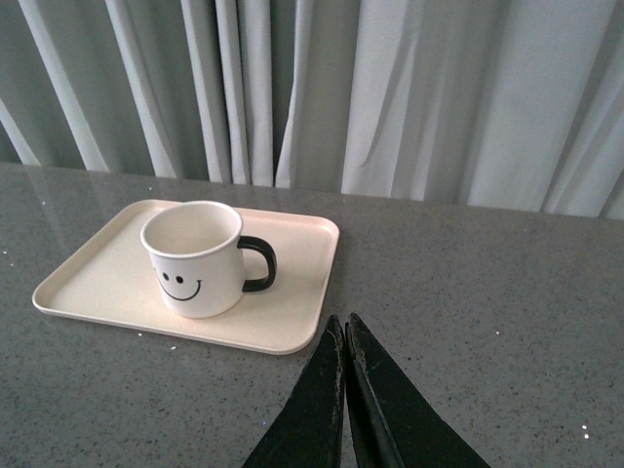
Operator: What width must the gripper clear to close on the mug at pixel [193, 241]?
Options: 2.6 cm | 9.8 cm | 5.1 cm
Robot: 9.8 cm
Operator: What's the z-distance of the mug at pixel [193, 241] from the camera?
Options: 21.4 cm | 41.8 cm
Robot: 41.8 cm
